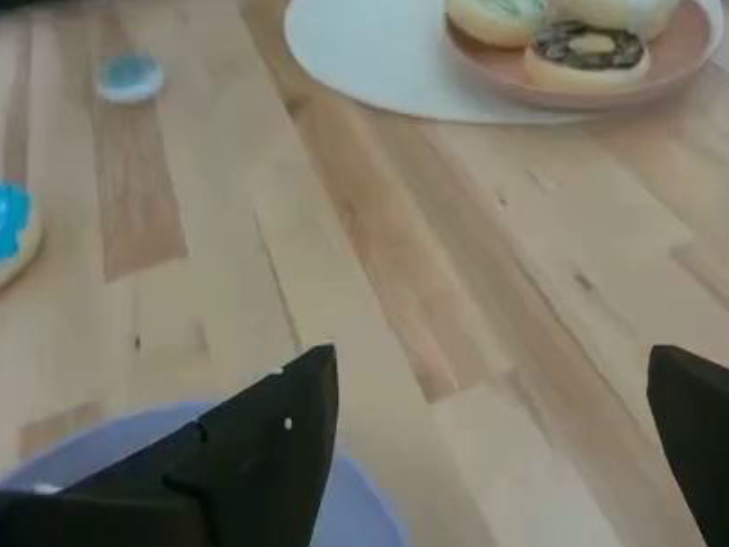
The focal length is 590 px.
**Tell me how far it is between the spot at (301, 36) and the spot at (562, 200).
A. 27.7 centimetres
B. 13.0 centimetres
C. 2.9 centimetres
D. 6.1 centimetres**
A. 27.7 centimetres

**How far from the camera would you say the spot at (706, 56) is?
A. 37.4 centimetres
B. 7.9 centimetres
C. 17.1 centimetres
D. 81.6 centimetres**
A. 37.4 centimetres

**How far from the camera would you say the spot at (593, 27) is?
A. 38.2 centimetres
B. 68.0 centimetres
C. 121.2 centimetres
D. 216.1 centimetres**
A. 38.2 centimetres

